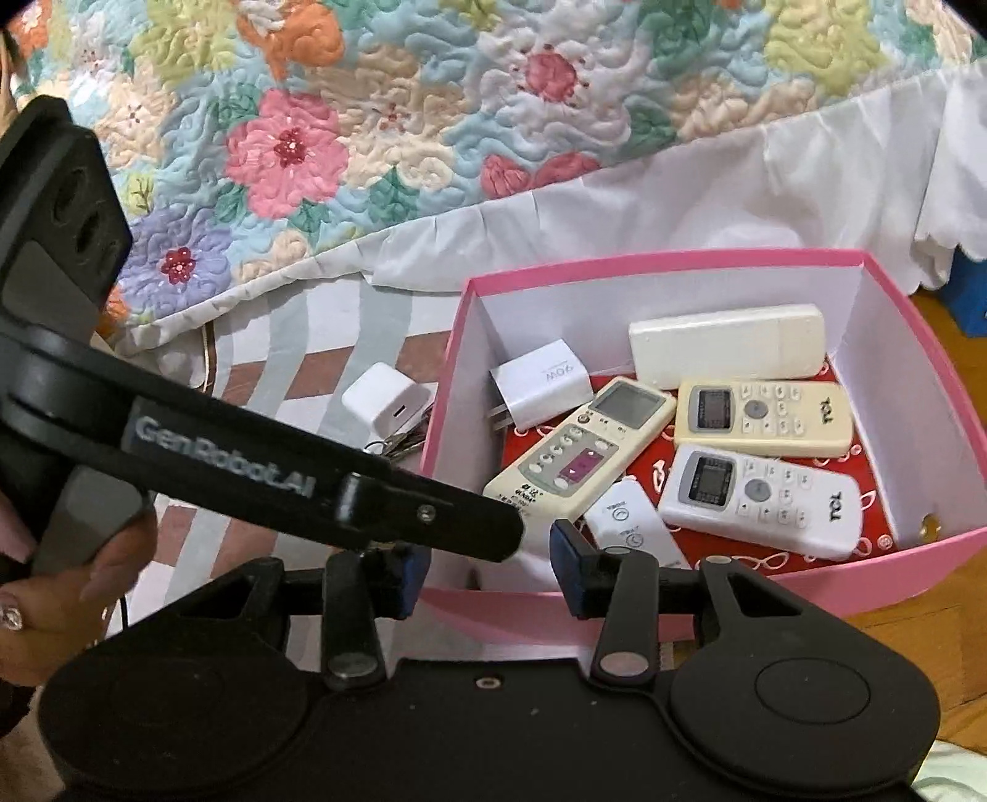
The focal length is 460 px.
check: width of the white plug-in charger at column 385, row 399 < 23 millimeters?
no
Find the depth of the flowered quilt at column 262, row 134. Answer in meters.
0.384 meters
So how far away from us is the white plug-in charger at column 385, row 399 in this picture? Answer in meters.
0.368 meters
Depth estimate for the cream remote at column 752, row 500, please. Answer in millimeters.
222 millimeters
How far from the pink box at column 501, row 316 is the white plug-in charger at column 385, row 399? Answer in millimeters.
123 millimeters
